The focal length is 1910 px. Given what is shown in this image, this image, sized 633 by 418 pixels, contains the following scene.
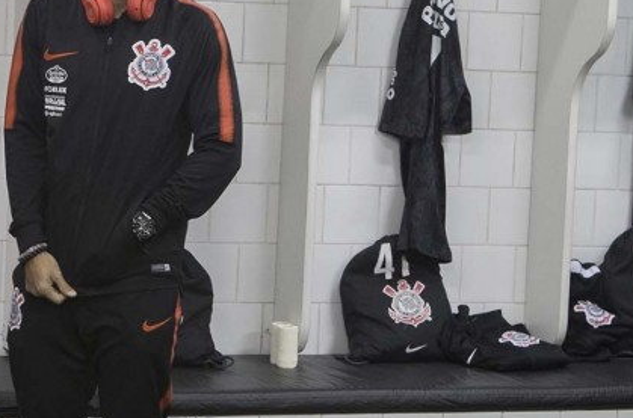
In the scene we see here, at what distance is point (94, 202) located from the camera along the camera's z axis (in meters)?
3.85

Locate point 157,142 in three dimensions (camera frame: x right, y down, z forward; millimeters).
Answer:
(-322, -135, 3884)

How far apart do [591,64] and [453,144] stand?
1.51 feet

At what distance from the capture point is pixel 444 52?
5.13 meters

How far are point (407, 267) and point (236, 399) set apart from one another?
849mm

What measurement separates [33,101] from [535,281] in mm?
1816

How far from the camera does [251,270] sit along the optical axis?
513 centimetres

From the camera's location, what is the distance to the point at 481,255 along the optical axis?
17.4 feet

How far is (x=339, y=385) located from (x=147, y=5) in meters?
1.23

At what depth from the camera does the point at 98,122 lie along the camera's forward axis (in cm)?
386

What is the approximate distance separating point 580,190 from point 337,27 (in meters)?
1.02

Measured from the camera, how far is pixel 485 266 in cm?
531

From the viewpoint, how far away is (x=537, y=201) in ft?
17.3

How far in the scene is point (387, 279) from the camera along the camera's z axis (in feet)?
16.9

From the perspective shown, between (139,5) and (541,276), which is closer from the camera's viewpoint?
(139,5)

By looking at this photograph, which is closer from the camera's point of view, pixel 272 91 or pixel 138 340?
pixel 138 340

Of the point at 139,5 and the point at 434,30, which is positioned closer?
the point at 139,5

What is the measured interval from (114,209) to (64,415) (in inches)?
17.9

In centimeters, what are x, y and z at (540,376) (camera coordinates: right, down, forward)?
(57, 43, 487)

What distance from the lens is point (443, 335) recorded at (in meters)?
5.07

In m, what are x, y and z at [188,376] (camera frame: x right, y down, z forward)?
(-0.32, 0.41, 4.69)
